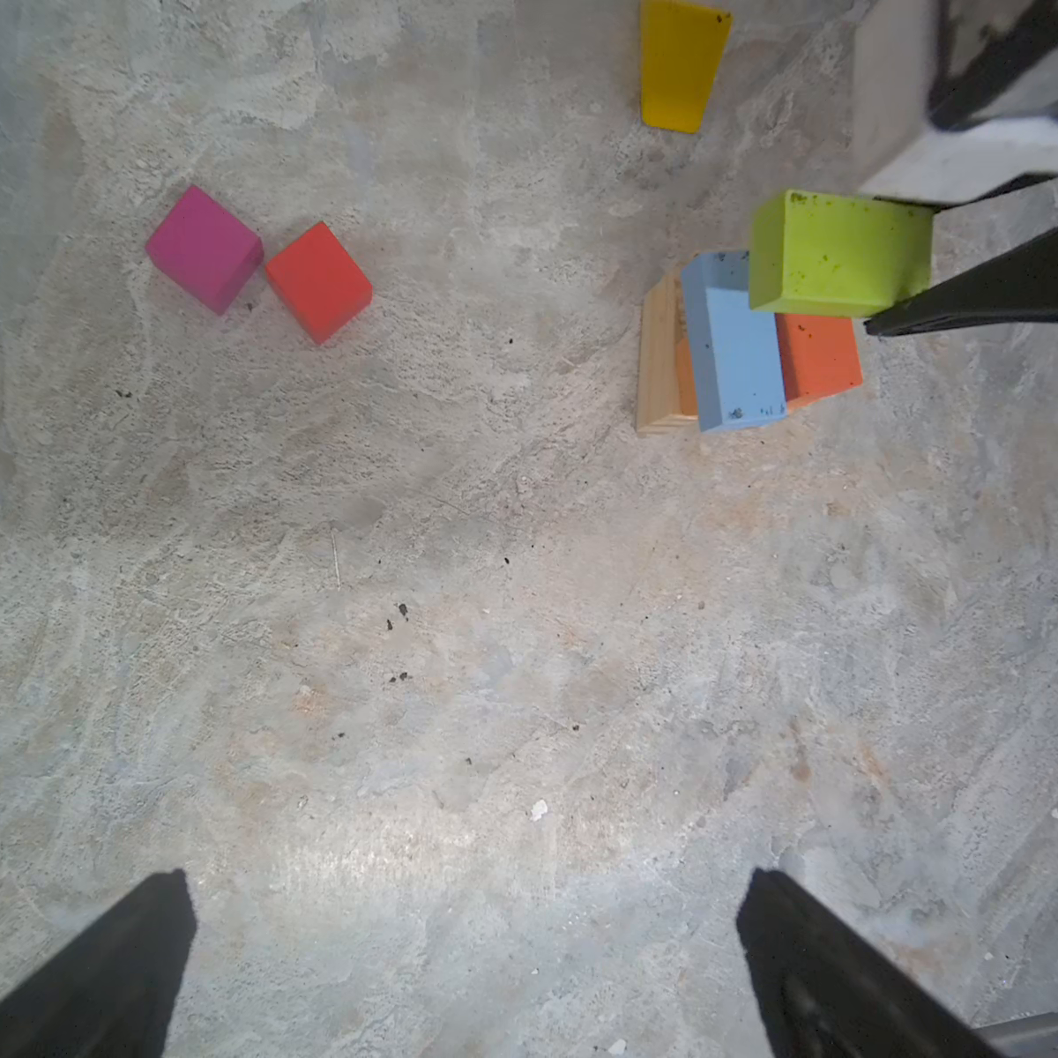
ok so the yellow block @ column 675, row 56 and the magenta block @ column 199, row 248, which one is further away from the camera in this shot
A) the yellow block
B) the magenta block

A) the yellow block

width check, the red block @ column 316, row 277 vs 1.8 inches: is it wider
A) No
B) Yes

A) No

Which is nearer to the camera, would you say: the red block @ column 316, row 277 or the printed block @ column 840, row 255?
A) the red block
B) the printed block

B) the printed block

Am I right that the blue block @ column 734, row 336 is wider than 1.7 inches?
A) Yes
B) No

B) No

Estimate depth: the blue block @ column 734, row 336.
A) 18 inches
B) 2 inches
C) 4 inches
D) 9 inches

D) 9 inches

